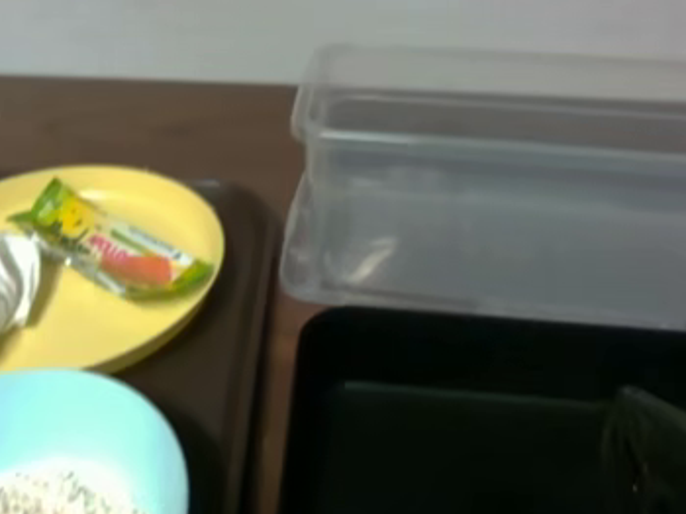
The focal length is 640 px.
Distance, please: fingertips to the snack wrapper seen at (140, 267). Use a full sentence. The straight-line distance between the gripper tips and the snack wrapper seen at (140, 267) is 27.1 cm.
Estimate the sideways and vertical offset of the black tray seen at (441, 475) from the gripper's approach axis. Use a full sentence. In the gripper's own frame, pointing the fingers straight at the black tray seen at (441, 475) calls for a shift of 6.7 cm right and 13.5 cm down.
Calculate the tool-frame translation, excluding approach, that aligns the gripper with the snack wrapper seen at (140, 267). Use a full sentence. To line the gripper up with the snack wrapper seen at (140, 267) in its own frame, it should move 7.7 cm left and 10.3 cm down.
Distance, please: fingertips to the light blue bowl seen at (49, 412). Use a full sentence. The straight-line distance between the gripper tips and the light blue bowl seen at (49, 412) is 18.3 cm.
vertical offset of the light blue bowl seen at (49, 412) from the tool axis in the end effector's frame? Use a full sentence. The TCP, moving up or down in the gripper frame to center on the light blue bowl seen at (49, 412), needs to go 10.3 cm down.
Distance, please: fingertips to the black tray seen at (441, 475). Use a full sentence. The straight-line distance between the gripper tips and the black tray seen at (441, 475) is 19.3 cm.
